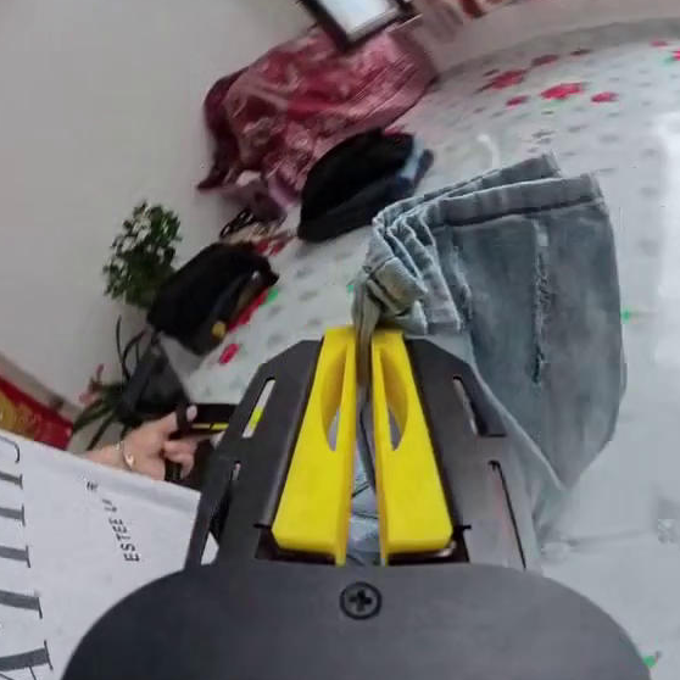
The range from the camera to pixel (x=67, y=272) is five feet.
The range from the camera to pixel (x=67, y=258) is five feet.
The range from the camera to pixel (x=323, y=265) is three feet.
